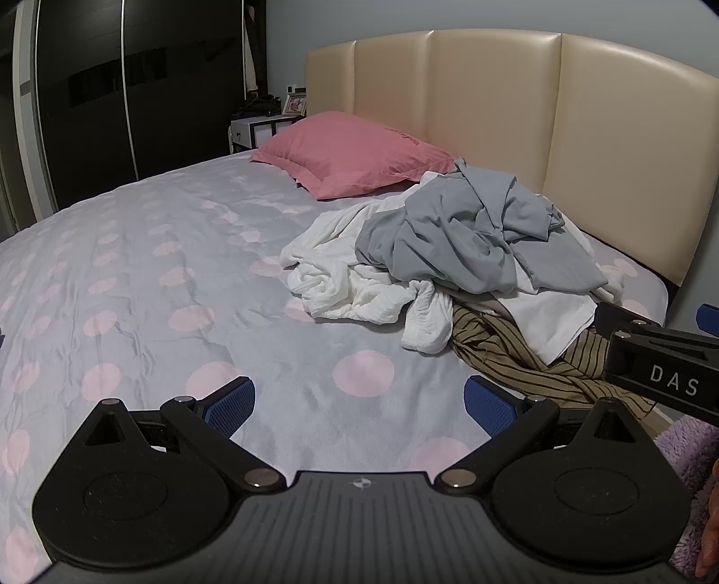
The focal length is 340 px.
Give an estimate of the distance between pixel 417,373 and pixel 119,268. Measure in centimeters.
Best guess: 64.5 cm.
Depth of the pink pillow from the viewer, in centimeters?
Maybe 94.8 cm.
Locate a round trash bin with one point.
This photo doesn't show any round trash bin.
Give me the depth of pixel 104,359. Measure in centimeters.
37.3 cm, roughly.
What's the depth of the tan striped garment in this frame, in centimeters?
36.5 cm.
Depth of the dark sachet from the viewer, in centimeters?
I don't see any dark sachet in this image.
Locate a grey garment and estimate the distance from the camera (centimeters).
467,243, 40.4 cm
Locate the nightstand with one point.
260,131
